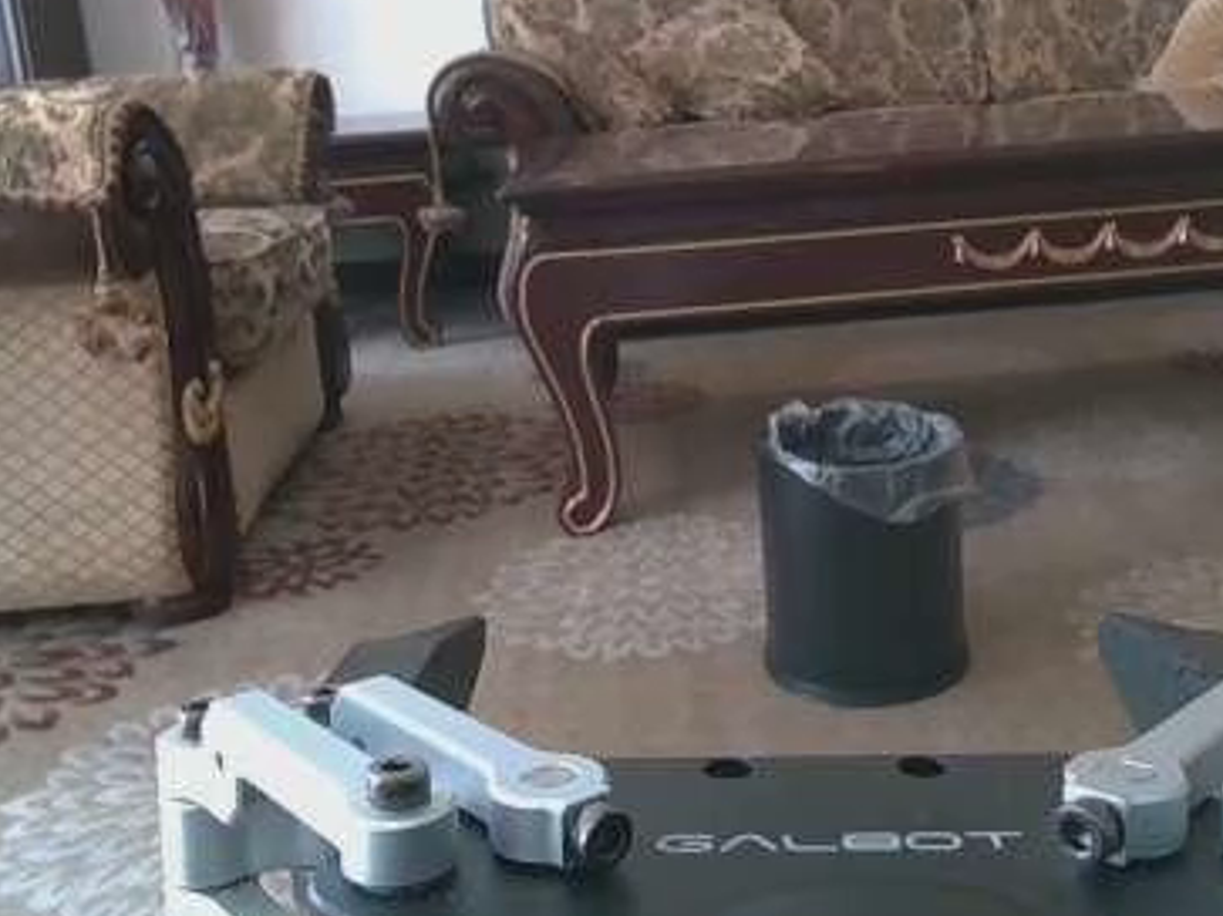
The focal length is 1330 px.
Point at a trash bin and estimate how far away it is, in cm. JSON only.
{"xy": [864, 550], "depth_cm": 133.7}
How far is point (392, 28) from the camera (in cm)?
372.7
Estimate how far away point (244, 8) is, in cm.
367.5
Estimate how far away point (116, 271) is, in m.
1.450
